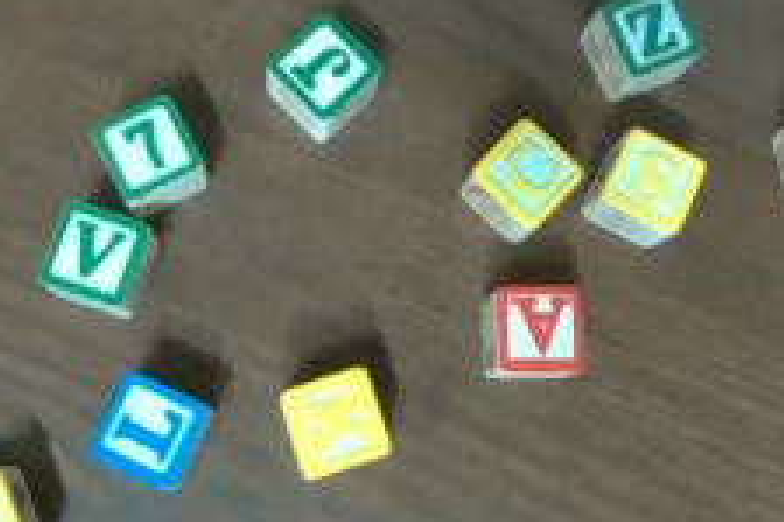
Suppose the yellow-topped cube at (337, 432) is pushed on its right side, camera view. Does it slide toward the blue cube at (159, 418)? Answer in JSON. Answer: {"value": "yes"}
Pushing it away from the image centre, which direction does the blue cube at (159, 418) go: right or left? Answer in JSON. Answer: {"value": "left"}
